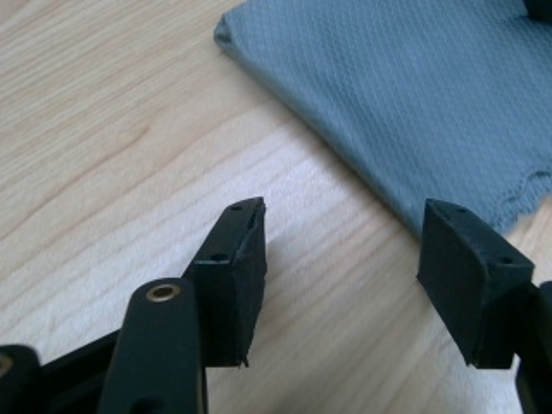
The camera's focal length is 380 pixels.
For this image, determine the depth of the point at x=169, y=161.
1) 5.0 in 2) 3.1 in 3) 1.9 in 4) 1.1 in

1

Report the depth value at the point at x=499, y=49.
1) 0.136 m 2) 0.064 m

1

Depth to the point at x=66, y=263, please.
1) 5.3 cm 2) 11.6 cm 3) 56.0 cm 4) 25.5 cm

2

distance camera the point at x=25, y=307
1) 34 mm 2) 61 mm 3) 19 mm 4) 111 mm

4

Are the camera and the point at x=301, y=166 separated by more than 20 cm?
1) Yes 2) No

2

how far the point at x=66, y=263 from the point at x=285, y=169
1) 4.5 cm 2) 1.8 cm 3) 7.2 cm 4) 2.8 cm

3

